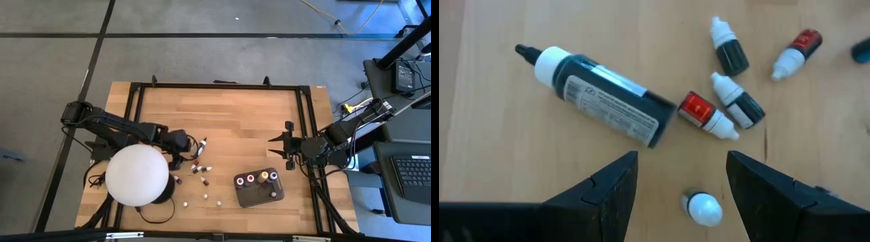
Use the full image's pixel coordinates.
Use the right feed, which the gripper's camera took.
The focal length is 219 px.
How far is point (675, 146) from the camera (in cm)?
16.5
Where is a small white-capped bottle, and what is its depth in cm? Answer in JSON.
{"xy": [704, 208], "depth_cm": 14.3}
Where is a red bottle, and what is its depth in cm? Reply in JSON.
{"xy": [704, 112], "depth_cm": 15.6}
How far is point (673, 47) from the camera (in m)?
0.18
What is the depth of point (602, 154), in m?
0.16
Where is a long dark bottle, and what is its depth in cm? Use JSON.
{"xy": [600, 94], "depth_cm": 13.7}
